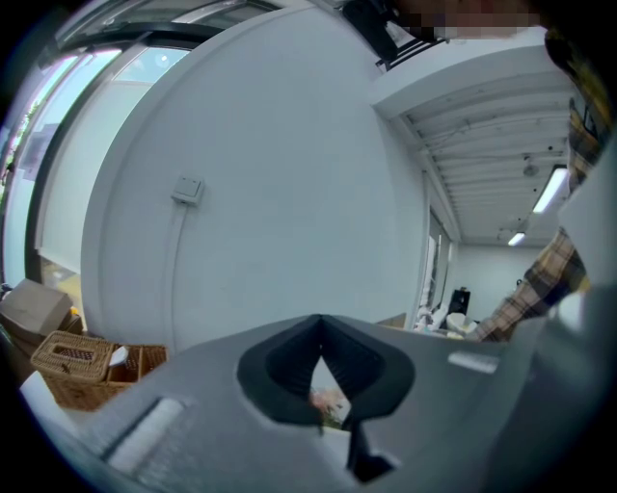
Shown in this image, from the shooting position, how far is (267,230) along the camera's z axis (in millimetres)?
531

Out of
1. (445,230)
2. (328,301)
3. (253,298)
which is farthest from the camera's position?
(445,230)

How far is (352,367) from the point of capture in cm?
6.9

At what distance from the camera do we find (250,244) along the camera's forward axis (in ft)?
1.630

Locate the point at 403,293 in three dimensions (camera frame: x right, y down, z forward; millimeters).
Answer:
(918, 480, 1292)

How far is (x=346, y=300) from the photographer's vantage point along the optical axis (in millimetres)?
792

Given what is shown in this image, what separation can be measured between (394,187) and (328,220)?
2.747ft

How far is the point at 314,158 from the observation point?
634 millimetres

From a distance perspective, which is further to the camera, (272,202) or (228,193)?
(272,202)

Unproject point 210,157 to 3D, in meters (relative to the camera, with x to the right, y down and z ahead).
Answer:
(-0.354, -0.309, 0.400)

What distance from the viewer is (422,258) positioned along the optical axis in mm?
1616

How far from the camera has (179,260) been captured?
0.368 m

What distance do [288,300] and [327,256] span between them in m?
0.272

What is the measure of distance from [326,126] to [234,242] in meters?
0.754

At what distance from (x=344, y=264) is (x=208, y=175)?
2.369 ft

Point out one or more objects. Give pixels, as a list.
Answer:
- flowers (330, 403)

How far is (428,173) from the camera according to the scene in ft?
5.483

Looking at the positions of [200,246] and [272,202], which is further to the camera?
[272,202]
